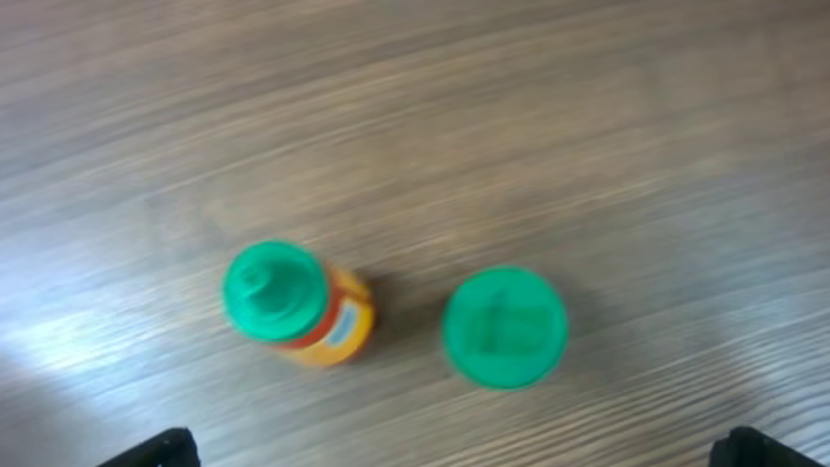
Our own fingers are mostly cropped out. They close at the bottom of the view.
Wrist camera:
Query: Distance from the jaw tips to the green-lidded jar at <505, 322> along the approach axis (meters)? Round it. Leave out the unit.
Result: 0.17
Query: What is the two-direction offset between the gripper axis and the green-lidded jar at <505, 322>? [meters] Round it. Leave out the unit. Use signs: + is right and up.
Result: +0.02, -0.08
